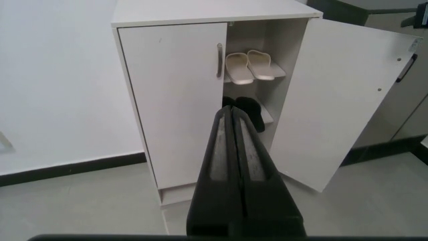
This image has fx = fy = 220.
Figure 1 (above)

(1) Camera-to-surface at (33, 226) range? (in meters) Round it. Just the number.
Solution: 0.85
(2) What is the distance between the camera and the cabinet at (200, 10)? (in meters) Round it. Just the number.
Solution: 0.48
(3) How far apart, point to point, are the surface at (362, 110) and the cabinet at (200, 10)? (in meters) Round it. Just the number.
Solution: 0.49
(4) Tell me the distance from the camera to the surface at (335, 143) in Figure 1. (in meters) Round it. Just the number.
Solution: 0.68
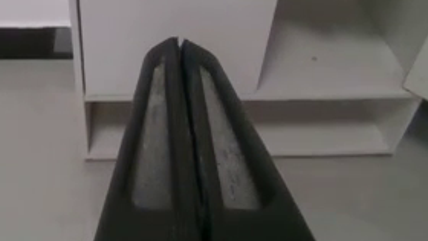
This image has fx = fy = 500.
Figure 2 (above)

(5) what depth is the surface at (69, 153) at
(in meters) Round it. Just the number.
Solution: 0.77
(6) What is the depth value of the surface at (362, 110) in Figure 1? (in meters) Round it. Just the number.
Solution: 0.58
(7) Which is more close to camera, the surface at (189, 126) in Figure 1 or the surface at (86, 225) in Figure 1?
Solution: surface at (189, 126) in Figure 1
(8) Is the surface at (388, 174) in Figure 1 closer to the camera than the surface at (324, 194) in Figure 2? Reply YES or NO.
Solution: NO
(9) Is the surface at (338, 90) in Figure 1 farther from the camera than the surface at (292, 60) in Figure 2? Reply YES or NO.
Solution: NO
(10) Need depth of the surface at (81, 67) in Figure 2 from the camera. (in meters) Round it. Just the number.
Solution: 0.61
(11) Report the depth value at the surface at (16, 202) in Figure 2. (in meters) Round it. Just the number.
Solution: 0.70
